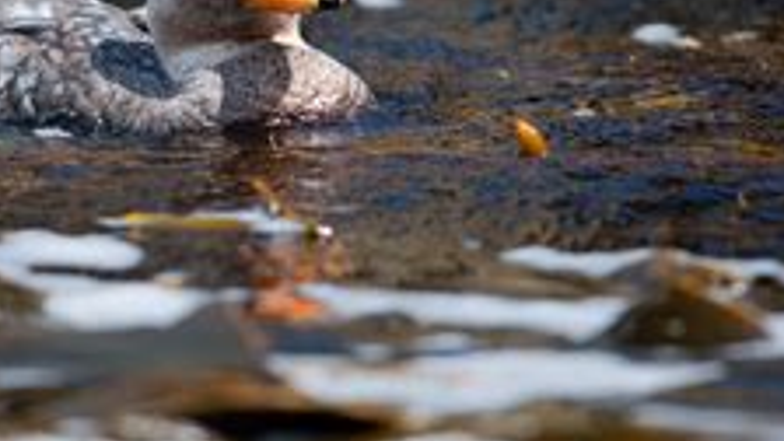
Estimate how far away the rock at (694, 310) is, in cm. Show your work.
Opposite edges: (606, 330), (765, 333)
Physical size: about 35.8 cm
Apparent size = sqrt((765 - 606)^2 + (333 - 330)^2) = 159 px
Focal length: about 2430 px
Distance from the camera = focal length * physical size / apparent size = 2430 * 35.8 / 159 = 547.1 cm
